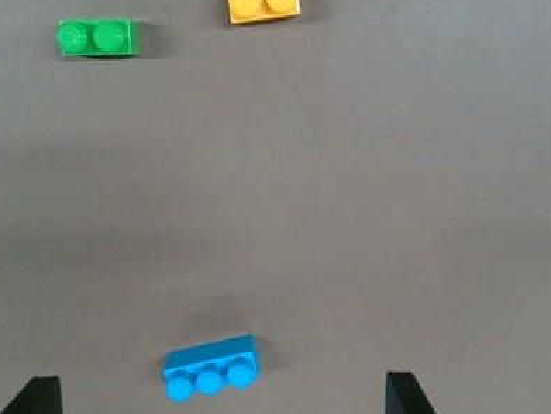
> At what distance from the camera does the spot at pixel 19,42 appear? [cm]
50.9 cm
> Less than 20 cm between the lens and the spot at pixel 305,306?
no
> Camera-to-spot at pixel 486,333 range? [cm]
60.4 cm
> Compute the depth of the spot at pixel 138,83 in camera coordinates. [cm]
52.3 cm
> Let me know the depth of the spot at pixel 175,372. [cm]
56.9 cm
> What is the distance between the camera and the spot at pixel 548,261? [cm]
58.4 cm
